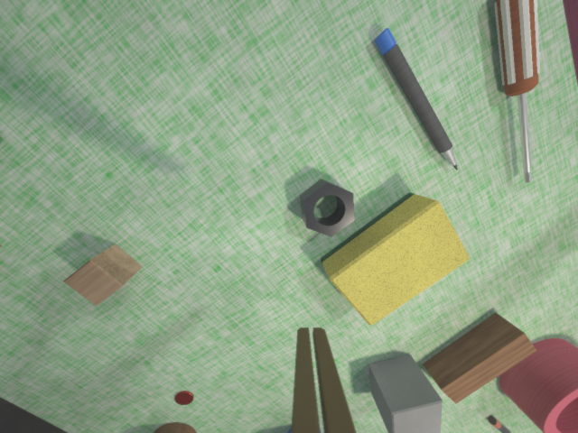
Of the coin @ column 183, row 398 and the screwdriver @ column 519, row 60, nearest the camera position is the screwdriver.
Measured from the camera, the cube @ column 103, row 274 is 15.4 cm away.
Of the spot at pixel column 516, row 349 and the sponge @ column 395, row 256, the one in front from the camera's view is the sponge @ column 395, row 256.
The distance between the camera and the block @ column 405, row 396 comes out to 21.1 cm.
